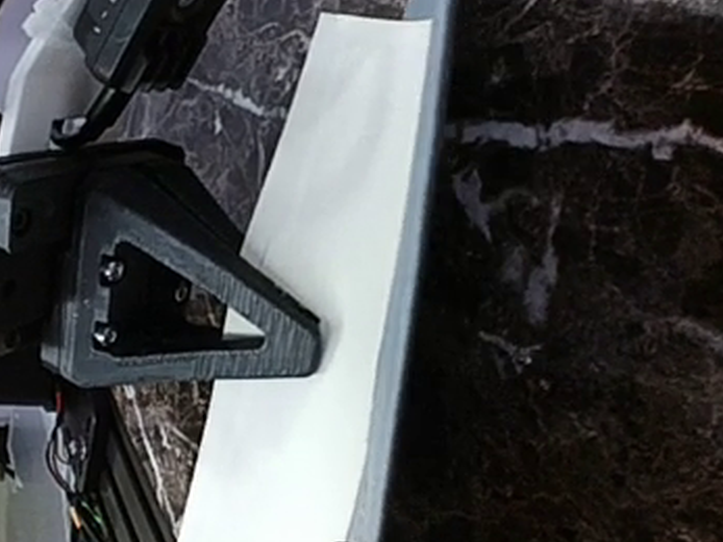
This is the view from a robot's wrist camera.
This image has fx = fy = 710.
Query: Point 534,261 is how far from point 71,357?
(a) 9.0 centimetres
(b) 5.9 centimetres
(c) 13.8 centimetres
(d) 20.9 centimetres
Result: c
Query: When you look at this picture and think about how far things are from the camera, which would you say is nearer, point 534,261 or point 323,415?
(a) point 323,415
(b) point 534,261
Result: b
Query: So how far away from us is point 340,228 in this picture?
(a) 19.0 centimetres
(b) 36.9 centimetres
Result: a
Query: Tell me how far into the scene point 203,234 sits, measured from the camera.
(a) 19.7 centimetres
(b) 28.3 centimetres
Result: a
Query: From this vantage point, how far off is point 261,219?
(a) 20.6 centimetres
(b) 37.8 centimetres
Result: a
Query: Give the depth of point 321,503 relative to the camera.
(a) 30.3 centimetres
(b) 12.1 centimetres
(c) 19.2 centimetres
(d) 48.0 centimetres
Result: c
